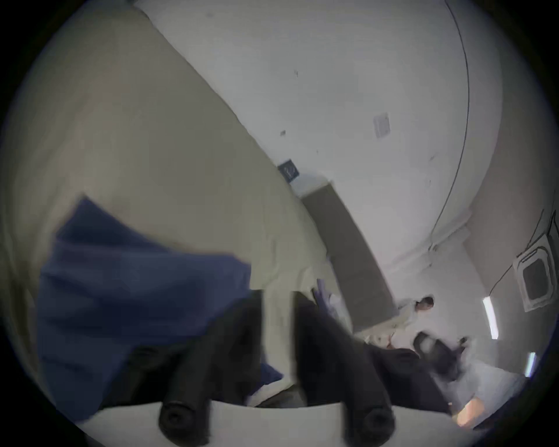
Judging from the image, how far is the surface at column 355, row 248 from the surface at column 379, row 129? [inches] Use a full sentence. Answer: Measured point to point, the surface at column 355, row 248 and the surface at column 379, row 129 are 40.3 inches apart.
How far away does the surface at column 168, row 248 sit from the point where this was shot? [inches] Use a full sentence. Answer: Measured from the camera, the surface at column 168, row 248 is 6.1 inches away.
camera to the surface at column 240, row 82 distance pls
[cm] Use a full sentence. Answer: In this image, the depth of the surface at column 240, row 82 is roughly 71.4 centimeters.
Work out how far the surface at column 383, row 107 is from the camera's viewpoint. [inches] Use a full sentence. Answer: The distance between the lens and the surface at column 383, row 107 is 36.2 inches.
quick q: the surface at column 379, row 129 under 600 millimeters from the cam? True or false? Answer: false
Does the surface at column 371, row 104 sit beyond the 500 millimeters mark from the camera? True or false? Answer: true
